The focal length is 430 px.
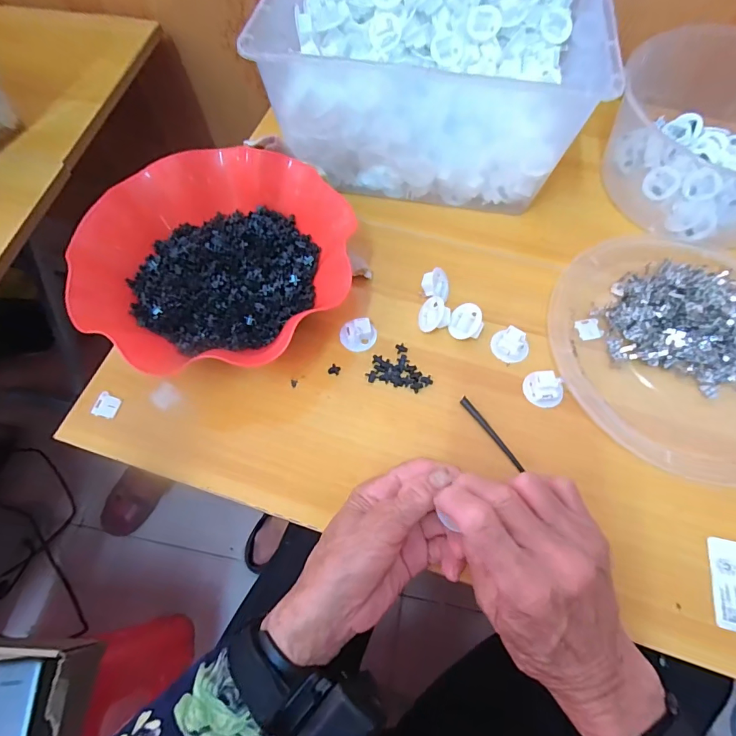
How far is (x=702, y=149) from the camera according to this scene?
447 mm

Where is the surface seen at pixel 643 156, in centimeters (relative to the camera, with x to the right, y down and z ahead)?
(29.3, -22.5, 45.8)

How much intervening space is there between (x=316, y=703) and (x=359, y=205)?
0.409 meters

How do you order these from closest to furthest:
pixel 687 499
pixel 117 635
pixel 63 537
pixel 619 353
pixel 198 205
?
pixel 687 499, pixel 619 353, pixel 198 205, pixel 117 635, pixel 63 537

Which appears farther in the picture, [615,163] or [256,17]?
[615,163]

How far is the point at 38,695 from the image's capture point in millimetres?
388

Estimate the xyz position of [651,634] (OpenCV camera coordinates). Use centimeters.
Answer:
(19.0, 17.9, 28.8)

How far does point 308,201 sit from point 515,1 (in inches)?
11.04

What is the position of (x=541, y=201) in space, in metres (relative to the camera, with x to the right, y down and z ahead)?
(0.184, -0.176, 0.456)

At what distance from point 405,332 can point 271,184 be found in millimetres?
184

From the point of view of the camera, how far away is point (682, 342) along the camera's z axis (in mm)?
364

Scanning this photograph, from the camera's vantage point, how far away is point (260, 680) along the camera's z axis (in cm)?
23.7

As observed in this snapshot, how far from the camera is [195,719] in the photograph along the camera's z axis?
9.26 inches

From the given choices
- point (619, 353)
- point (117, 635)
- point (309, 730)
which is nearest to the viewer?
point (309, 730)

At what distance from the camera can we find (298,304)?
36.8cm

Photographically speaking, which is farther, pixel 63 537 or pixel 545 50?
pixel 63 537

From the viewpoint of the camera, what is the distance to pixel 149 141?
0.698 meters

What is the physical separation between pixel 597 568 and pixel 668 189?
400 mm

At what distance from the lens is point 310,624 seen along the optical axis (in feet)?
0.805

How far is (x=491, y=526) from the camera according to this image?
0.744 feet

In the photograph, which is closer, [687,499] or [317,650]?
[317,650]

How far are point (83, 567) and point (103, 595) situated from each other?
57 millimetres

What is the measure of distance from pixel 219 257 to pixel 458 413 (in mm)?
252
